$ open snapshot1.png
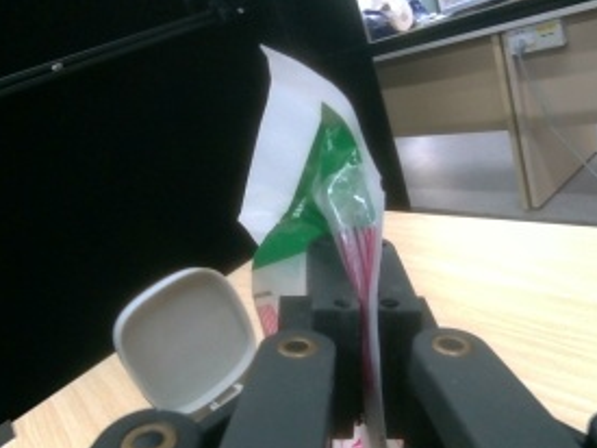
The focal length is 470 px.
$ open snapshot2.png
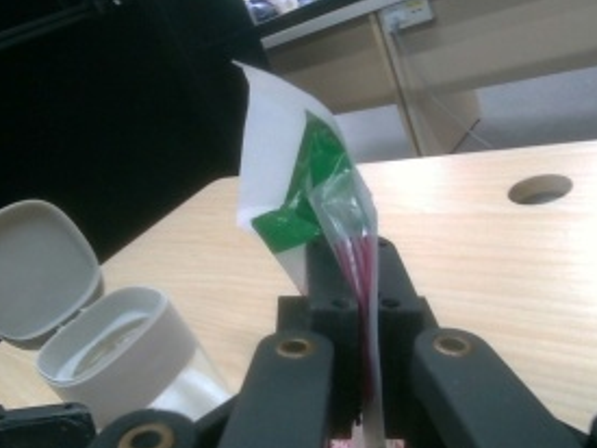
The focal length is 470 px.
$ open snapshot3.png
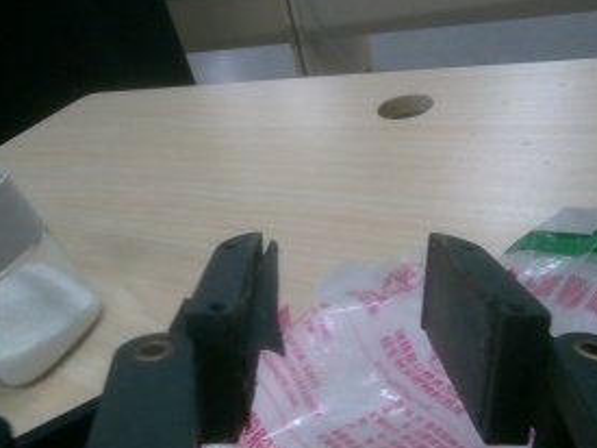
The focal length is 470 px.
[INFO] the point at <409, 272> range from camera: 0.6 feet
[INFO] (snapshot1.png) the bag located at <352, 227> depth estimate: 0.3 feet
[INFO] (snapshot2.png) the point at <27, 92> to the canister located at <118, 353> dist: 3.8 feet
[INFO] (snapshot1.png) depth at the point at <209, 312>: 0.9 feet
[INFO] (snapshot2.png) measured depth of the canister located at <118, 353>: 0.8 feet
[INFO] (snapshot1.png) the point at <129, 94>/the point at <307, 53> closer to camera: The point at <129, 94>
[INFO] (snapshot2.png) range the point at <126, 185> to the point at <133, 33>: 1.4 feet
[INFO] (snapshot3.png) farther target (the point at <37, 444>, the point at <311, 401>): The point at <311, 401>
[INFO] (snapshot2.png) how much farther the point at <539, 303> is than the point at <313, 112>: 0.6 feet
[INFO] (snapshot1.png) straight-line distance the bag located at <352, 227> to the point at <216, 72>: 4.3 feet
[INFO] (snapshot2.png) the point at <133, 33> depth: 4.4 feet
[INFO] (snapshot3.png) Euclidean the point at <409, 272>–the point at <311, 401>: 0.2 feet
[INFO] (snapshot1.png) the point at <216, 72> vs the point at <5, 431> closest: The point at <5, 431>
